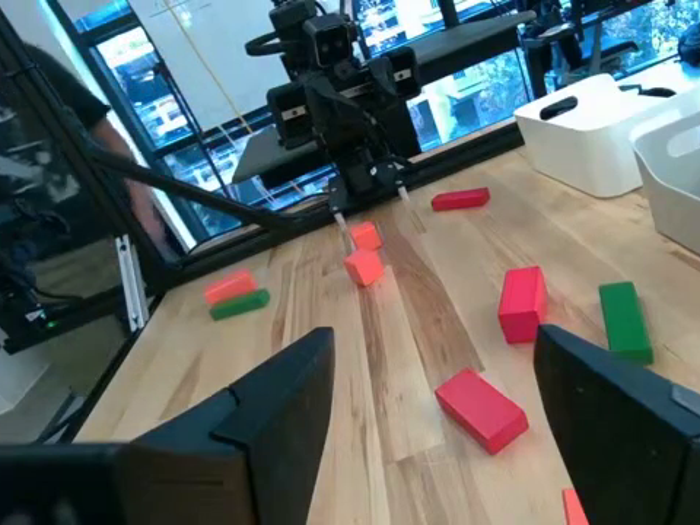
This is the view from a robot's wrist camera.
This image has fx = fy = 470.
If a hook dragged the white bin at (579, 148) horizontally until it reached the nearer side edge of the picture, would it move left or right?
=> right
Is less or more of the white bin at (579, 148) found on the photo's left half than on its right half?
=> less
